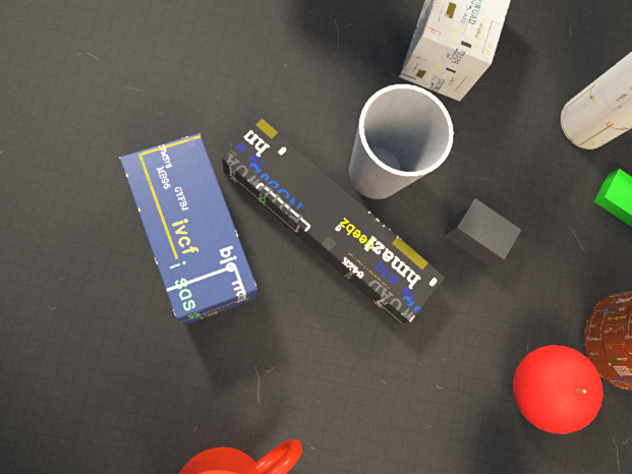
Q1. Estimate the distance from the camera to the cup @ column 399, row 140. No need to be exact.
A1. Approx. 21 in.

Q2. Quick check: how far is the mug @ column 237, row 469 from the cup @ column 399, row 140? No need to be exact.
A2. Approx. 11 in.

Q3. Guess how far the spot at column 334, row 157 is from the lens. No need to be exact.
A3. Approx. 22 in.

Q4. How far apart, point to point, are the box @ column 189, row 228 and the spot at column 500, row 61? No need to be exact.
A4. Approx. 13 in.

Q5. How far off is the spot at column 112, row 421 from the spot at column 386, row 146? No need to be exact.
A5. Approx. 12 in.

